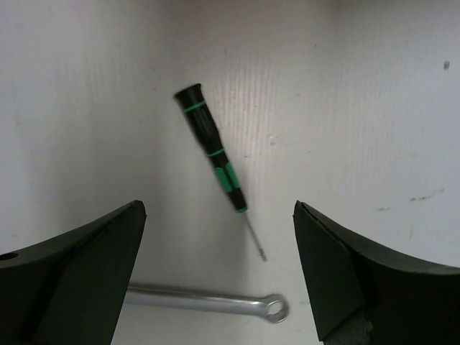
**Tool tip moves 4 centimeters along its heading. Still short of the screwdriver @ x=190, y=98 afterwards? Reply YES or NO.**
YES

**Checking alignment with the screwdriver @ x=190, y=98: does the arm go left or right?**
left

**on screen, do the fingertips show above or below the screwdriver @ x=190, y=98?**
below

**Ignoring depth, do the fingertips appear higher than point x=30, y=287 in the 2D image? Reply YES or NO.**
YES

